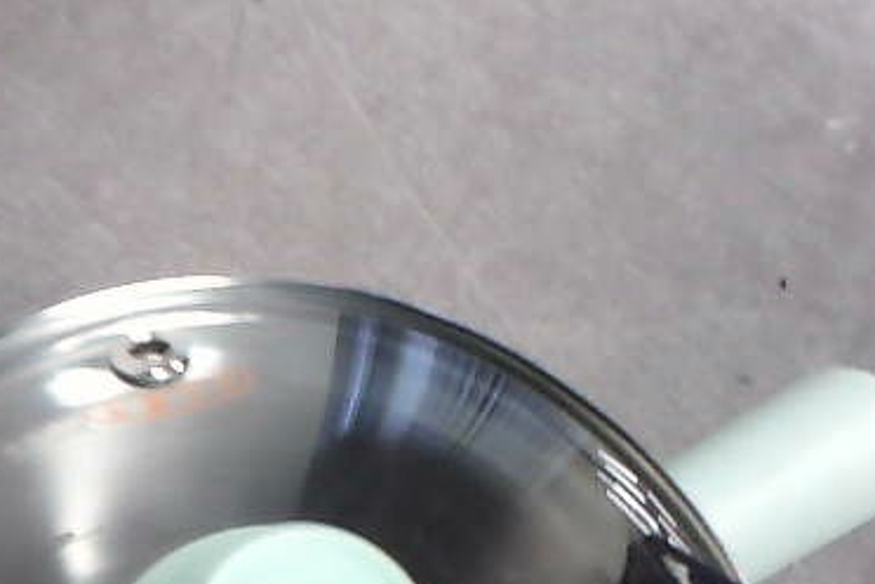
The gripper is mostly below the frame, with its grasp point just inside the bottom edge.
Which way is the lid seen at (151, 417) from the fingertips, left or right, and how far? Close to 2.3 centimetres to the left.
